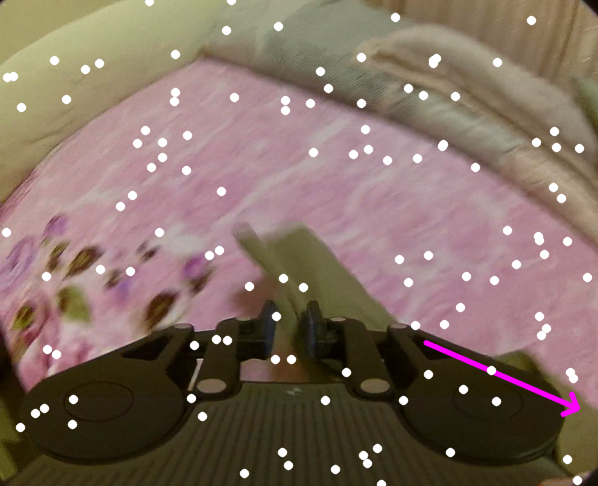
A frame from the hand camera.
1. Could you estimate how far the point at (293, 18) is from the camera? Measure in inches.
20.0 inches
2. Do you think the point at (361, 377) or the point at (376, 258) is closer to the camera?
the point at (361, 377)
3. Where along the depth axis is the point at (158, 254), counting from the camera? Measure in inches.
12.3 inches
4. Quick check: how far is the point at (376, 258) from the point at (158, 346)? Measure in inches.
10.8 inches
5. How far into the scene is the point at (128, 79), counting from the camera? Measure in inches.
21.5 inches
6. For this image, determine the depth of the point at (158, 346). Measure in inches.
3.2 inches
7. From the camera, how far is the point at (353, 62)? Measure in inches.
18.1 inches
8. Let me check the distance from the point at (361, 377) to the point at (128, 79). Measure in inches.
31.4 inches
